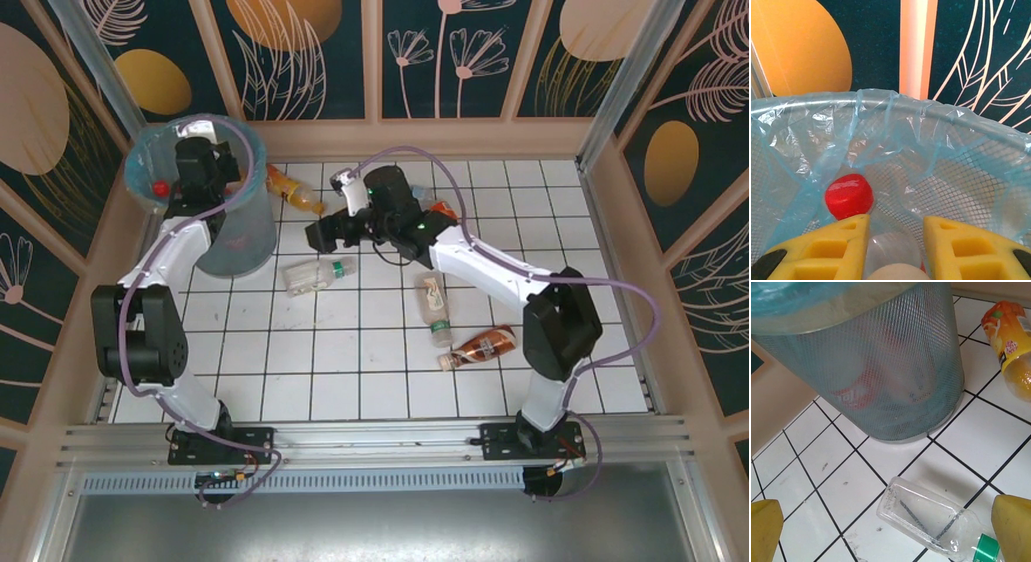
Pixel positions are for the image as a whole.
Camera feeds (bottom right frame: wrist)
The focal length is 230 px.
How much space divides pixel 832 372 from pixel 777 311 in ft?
0.255

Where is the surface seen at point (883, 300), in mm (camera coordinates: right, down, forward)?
(-6, -96, 182)

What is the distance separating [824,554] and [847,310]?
33.3cm

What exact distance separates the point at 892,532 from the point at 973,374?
0.934 ft

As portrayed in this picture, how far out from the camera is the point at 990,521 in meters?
0.277

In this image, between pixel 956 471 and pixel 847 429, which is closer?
pixel 956 471

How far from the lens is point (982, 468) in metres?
0.312

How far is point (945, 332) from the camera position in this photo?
26.6 cm

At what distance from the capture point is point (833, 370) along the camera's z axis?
224mm

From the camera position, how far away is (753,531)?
0.236 feet

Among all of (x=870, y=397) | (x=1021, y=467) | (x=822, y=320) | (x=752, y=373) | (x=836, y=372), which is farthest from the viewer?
(x=752, y=373)

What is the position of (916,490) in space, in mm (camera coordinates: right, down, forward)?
(36, 98, 333)

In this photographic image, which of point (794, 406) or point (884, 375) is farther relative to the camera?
point (794, 406)

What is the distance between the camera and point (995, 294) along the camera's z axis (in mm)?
488

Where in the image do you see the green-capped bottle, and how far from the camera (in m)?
(927, 518), 0.306 m

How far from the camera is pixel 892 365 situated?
9.42 inches

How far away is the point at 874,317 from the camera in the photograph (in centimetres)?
19.2

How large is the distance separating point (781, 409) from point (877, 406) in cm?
40.4
